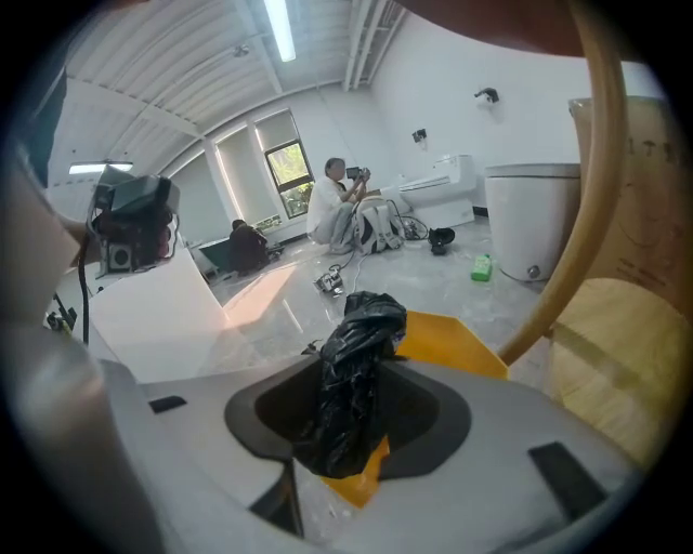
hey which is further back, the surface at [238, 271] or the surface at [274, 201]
surface at [274, 201]
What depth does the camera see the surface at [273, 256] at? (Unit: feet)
7.0
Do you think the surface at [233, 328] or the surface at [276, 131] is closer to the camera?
surface at [233, 328]
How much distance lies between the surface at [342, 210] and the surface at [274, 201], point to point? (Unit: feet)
7.1
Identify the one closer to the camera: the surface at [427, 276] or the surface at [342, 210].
surface at [427, 276]
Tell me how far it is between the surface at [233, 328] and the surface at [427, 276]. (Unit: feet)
3.8
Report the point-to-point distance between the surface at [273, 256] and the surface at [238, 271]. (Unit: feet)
1.6
